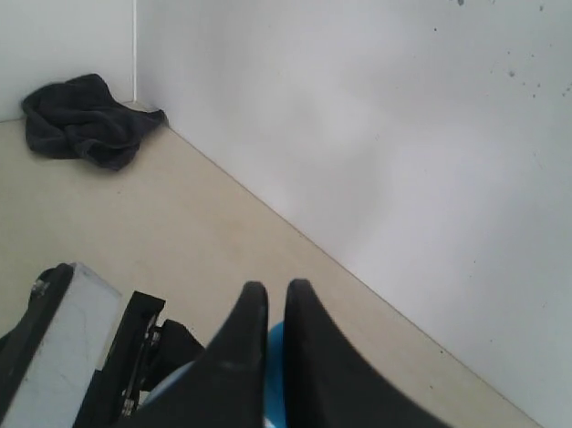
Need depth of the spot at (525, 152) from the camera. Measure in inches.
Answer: 13.8 in
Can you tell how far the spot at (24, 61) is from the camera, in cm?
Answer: 66.1 cm
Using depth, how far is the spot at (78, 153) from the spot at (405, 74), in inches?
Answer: 18.3 in
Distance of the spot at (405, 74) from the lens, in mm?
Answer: 399 mm
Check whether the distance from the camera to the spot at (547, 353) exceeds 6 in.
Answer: Yep
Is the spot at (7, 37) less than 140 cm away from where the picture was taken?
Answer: Yep
